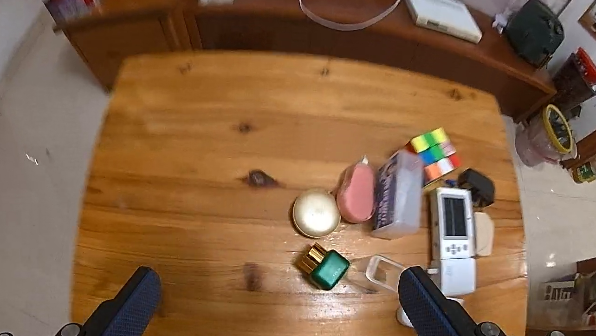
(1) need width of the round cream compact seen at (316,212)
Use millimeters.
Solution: 52 mm
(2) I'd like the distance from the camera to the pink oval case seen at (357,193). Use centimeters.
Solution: 30.3 cm
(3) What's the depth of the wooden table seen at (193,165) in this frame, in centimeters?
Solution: 32.5 cm
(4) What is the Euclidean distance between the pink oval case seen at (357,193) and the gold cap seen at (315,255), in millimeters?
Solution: 85 mm
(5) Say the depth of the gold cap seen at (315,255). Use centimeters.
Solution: 26.8 cm
